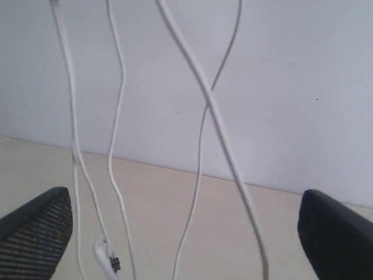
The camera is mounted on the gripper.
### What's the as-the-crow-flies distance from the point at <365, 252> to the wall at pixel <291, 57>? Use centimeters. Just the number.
36.2

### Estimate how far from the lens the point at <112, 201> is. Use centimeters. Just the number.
48.3

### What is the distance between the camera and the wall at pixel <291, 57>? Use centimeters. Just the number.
40.4

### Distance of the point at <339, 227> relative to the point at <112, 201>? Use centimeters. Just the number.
43.6

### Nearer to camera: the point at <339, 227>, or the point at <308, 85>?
point at <339, 227>

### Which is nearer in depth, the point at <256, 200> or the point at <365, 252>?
point at <365, 252>

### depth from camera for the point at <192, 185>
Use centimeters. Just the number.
51.1

